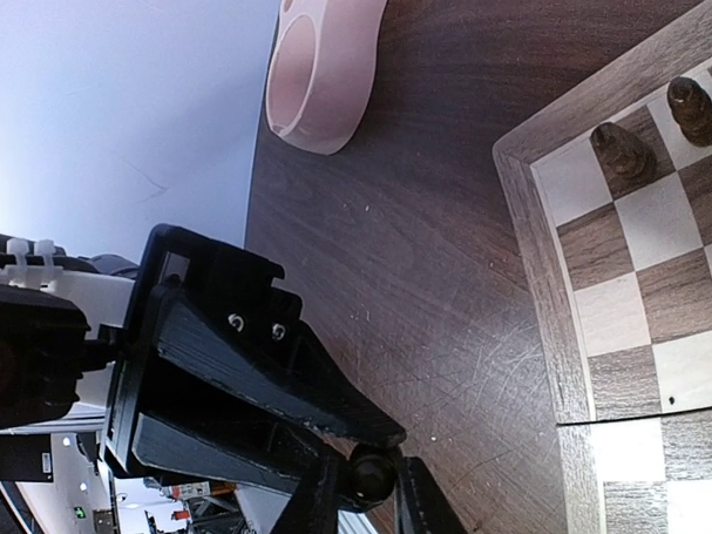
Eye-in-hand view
camera proximity the point at <392, 474> vs the point at <598, 297>: the point at <392, 474>
farther from camera (the point at <189, 323> vs the point at <104, 36>): the point at <104, 36>
distance from the point at <562, 317> to the point at <104, 36>: 708 mm
the point at <587, 159> z distance from camera: 146 mm
the point at <562, 317> distance to camera: 160 mm
camera depth of the point at <473, 521>: 233 mm
3D dist the point at <473, 521> to the point at <392, 474>: 202 mm
distance between the point at <598, 297> and the point at <189, 323>: 155 mm
